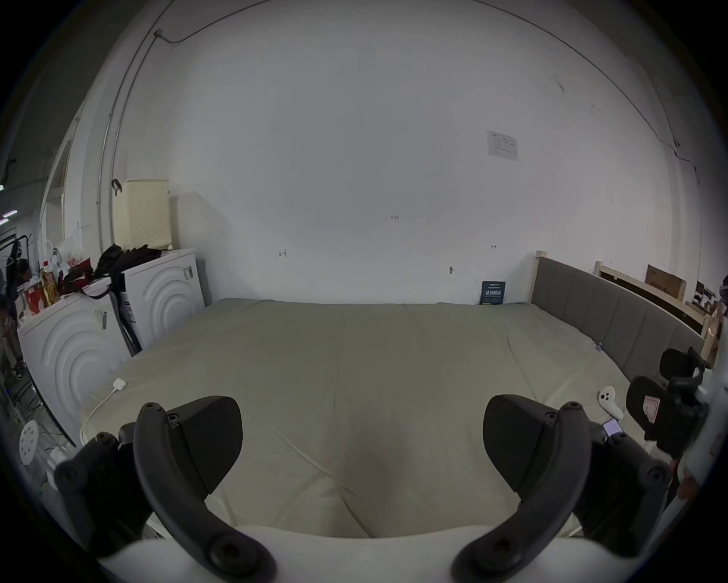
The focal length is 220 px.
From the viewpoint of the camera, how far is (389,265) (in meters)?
1.21

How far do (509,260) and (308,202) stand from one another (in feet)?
4.15

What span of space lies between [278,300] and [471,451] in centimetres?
126.0

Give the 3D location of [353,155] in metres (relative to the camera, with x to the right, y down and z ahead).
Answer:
(-0.055, -0.741, 1.017)

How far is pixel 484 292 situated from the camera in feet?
4.04

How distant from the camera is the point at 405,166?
1024 mm

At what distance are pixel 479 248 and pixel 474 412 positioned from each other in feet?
3.20

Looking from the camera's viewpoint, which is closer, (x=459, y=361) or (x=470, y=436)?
(x=470, y=436)

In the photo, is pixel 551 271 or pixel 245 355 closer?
pixel 245 355

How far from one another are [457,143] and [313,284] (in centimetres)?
117.8

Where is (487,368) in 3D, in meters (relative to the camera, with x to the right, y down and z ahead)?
(0.414, 0.256, 0.618)

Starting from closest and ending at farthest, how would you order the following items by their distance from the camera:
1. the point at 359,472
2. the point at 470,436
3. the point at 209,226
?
the point at 359,472 < the point at 470,436 < the point at 209,226

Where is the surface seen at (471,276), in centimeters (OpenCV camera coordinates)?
(65.3, -9.4, 120.3)

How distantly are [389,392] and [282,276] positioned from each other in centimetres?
97.4

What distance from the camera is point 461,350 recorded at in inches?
28.71

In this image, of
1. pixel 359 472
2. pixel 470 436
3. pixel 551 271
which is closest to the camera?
pixel 359 472

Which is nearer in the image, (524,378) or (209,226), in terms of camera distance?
(524,378)

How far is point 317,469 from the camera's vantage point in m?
0.33

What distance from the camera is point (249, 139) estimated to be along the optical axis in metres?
0.98

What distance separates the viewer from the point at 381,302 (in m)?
1.27

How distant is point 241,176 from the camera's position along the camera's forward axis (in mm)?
1063

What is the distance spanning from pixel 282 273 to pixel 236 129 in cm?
101.5

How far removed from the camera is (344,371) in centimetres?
63.4
